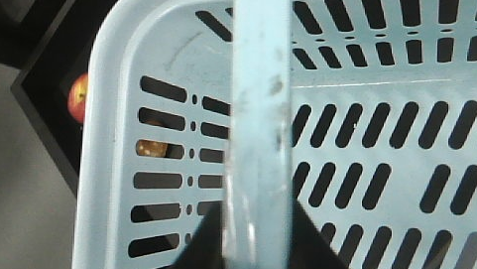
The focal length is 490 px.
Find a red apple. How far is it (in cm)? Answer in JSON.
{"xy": [77, 95], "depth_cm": 80.3}
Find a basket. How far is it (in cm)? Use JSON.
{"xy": [434, 113], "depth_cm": 32.0}
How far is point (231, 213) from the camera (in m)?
0.094
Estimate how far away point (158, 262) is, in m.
0.268
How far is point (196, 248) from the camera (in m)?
0.093
